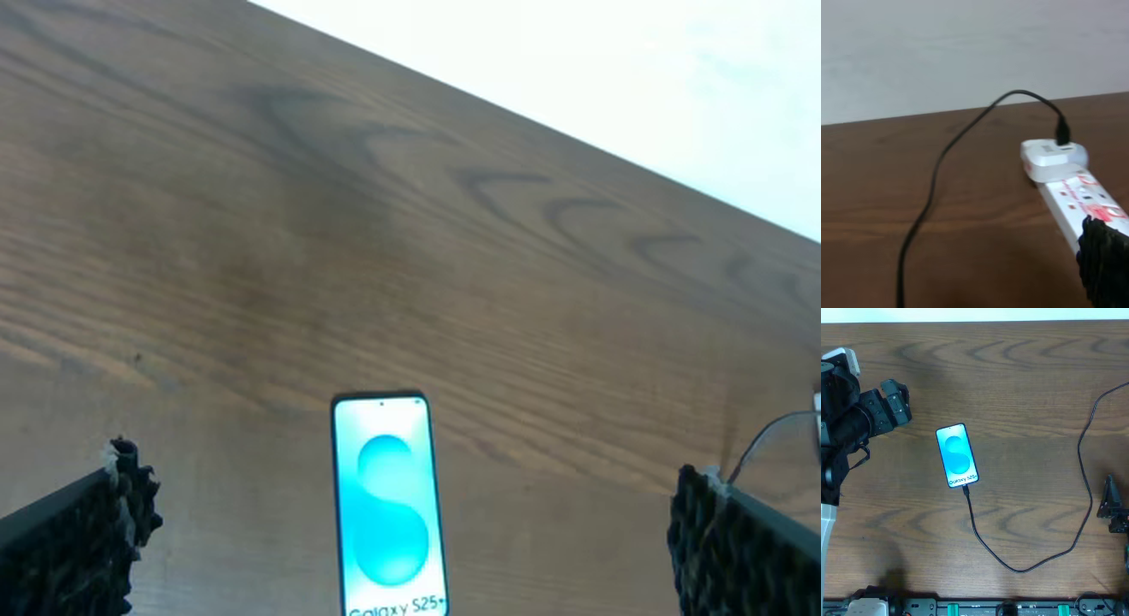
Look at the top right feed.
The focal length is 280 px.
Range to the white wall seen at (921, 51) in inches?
Approximately 21.4 in

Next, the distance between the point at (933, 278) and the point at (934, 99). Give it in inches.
Approximately 16.1 in

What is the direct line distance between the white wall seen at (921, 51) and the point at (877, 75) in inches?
Approximately 4.1 in

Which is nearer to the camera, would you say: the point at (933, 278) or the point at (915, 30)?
The point at (933, 278)

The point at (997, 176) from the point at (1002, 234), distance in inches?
Approximately 4.2 in

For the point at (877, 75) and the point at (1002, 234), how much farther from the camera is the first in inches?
Approximately 9.4 in

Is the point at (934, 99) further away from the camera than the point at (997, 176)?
Yep

